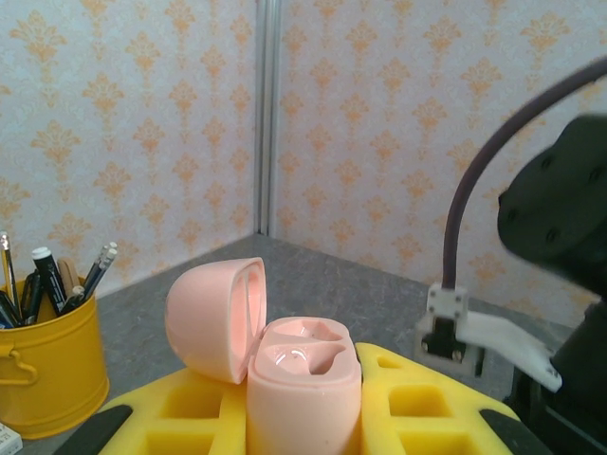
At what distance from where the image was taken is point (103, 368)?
36.9 cm

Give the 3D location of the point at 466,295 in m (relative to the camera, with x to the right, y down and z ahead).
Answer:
(0.095, 0.038, 0.211)

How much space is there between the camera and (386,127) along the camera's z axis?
68.1 cm

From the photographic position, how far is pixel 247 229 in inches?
34.03

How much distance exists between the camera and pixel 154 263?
663 millimetres

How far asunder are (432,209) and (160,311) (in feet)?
1.59

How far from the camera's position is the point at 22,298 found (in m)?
0.35

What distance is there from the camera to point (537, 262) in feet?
0.49

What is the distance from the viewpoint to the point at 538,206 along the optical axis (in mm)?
160

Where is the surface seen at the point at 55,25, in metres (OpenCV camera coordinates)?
(-0.300, -0.251, 0.456)

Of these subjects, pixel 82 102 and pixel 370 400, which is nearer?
pixel 370 400

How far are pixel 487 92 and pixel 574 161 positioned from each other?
19.84 inches

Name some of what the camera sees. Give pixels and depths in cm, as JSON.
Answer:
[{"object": "case", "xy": [303, 379], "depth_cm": 5.9}, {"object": "cup", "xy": [47, 375], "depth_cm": 31.0}]

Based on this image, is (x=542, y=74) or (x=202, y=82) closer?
(x=542, y=74)

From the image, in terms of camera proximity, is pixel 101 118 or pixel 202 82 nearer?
pixel 101 118

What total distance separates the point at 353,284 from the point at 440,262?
0.18m

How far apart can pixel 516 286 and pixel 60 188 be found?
72.1 centimetres

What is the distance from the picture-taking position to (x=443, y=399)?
0.06 m
